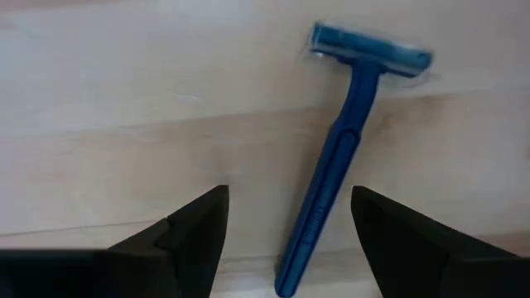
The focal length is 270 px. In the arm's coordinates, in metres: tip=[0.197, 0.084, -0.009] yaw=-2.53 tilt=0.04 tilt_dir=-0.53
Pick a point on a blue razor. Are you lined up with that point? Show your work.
Blue razor: at (331, 175)
Spot straight below the gripper: (290, 191)
Offset right in the picture ≈ 0.014 m
Offset up in the picture ≈ 0.012 m
Picture right, in the arm's axes = (cos(yaw), sin(yaw)) = (cos(-2.53), sin(-2.53)) = (-0.819, -0.574)
Picture up, in the arm's axes = (-sin(yaw), cos(yaw)) = (0.574, -0.819)
Move = offset right * picture right + offset up * picture up = 0.014 * (-0.819, -0.574) + 0.012 * (0.574, -0.819) = (-0.005, -0.018) m
New position = tip + move = (0.197, 0.084) + (-0.005, -0.018) = (0.192, 0.066) m
Length of the move = sqrt((-0.005)^2 + (-0.018)^2) = 0.019 m
Lined up (within 0.02 m)? 0.019 < 0.02, so yes
